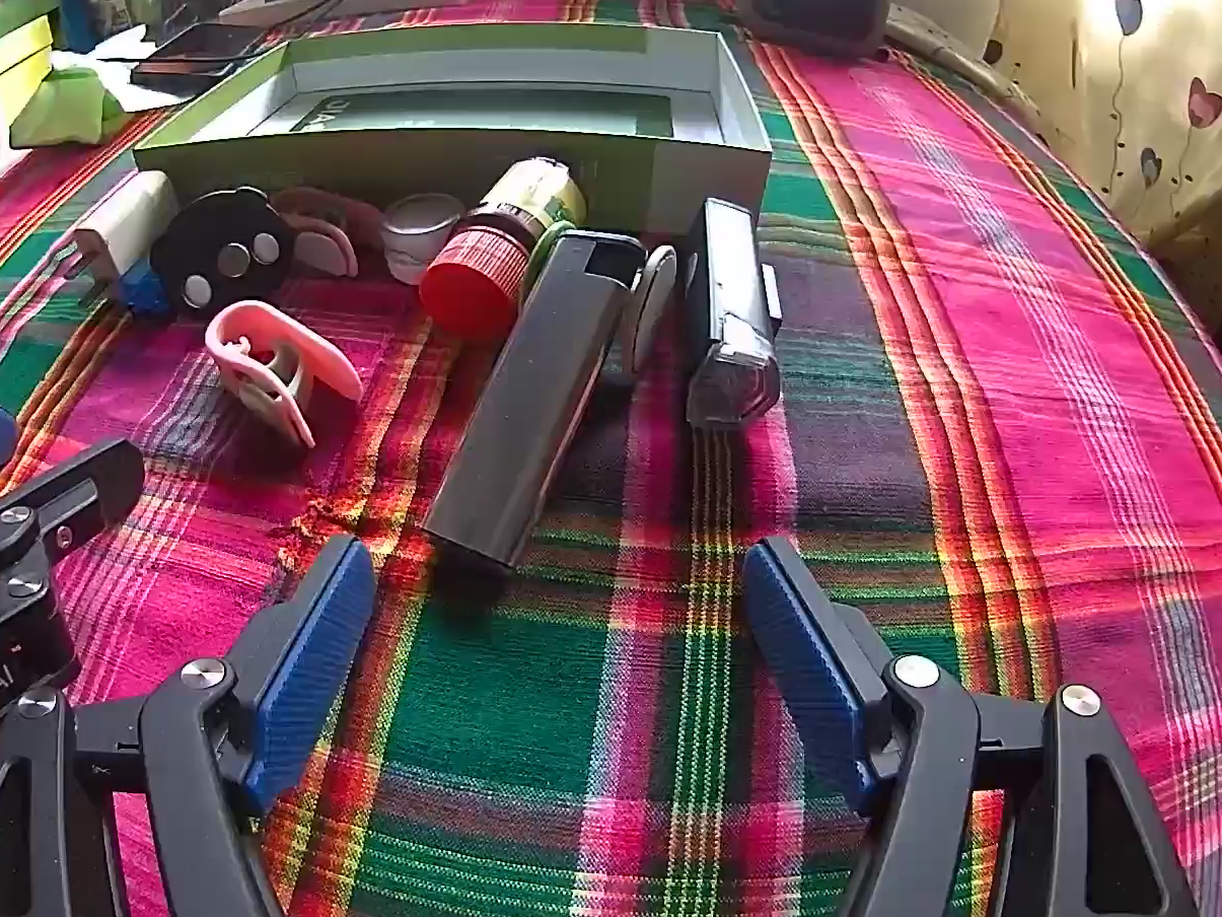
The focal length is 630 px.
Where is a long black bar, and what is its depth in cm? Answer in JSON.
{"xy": [524, 408], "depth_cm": 12.7}
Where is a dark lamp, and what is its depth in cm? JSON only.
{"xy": [730, 312], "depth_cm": 13.6}
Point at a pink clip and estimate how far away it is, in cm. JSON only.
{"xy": [276, 355], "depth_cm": 15.0}
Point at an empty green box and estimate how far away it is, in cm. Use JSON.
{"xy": [455, 153], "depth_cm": 19.0}
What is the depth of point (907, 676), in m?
0.067
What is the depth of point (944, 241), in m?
0.209
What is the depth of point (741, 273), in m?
0.146
